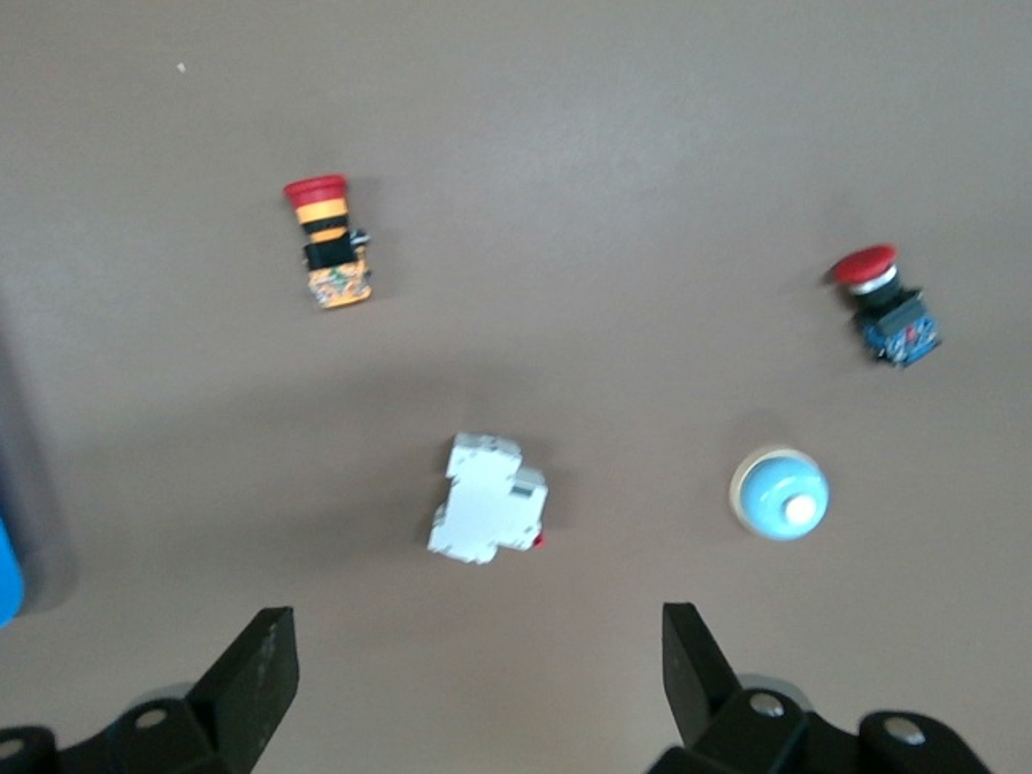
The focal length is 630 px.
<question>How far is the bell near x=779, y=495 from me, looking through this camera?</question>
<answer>The depth is 42.1 centimeters.</answer>
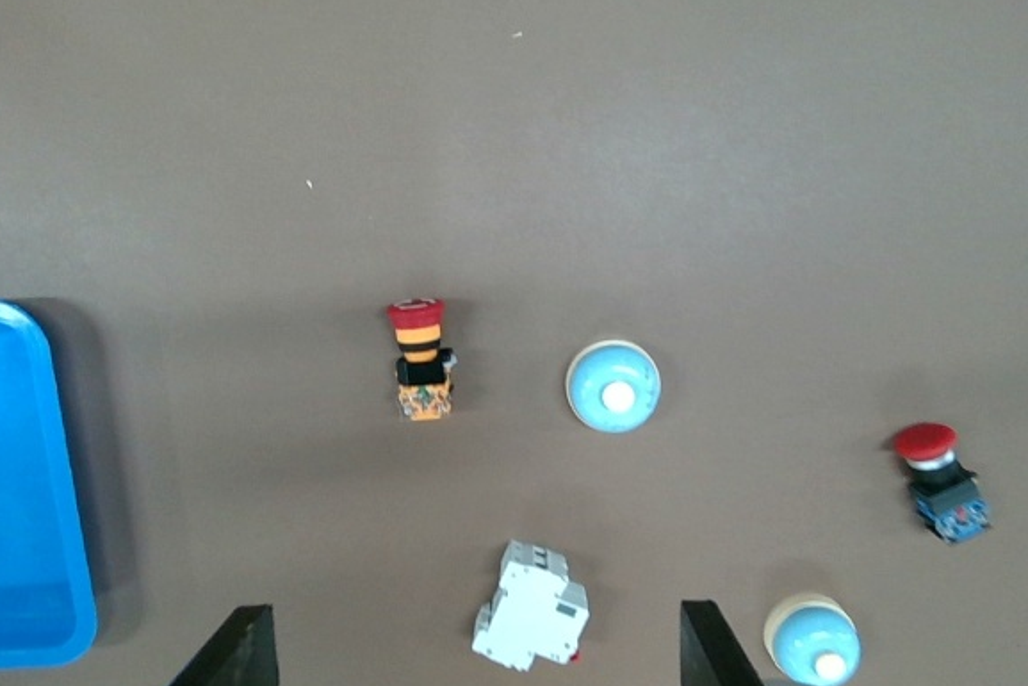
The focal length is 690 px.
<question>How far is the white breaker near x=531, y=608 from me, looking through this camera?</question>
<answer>The depth is 47.6 centimeters.</answer>
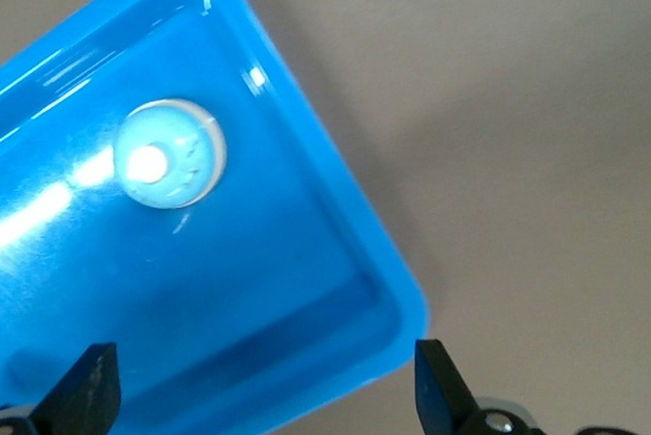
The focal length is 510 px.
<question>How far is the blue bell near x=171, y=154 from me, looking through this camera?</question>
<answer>The depth is 26.9 centimeters.</answer>
